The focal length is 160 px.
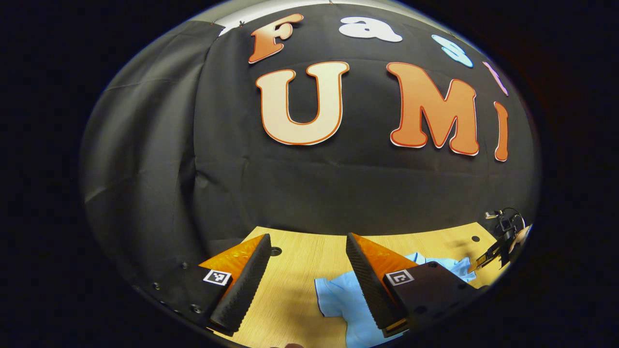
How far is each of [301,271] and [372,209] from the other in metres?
0.326

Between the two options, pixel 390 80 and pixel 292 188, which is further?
pixel 292 188

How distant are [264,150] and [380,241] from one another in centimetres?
57.2

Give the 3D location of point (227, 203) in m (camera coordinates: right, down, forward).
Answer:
(-0.336, 0.120, 0.562)

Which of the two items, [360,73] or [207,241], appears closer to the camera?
[360,73]

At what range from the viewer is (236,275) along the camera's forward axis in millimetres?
72

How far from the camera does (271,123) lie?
489mm

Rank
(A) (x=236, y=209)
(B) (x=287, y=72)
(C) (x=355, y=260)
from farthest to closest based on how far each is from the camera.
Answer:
(A) (x=236, y=209), (B) (x=287, y=72), (C) (x=355, y=260)

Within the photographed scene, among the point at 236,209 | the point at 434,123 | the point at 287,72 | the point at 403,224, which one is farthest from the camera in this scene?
the point at 236,209

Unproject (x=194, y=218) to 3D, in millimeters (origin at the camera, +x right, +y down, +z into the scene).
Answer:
(-469, 189, 483)

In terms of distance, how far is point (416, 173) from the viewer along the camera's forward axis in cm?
40.2

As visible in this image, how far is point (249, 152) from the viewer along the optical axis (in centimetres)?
54.6

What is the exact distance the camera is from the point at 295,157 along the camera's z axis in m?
0.501

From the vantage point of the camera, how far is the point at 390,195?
45.6 cm

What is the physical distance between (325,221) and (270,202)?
0.225m

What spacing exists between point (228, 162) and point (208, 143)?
0.118m

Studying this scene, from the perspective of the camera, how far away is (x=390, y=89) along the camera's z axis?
0.330m

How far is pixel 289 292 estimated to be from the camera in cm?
29.5

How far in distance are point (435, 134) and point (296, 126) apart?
0.436 m

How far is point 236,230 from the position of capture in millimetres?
594

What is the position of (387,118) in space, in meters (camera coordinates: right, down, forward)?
(0.219, -0.191, 0.370)

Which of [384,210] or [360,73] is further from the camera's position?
[384,210]

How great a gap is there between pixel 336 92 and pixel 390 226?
0.553m
